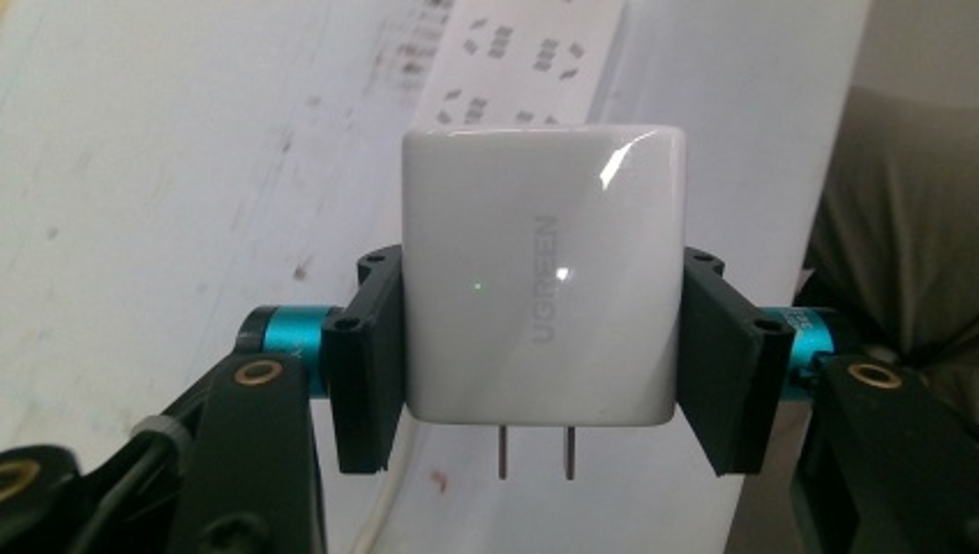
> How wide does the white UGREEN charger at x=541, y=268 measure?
5.0 cm.
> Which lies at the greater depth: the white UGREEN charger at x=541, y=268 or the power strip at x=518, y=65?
The power strip.
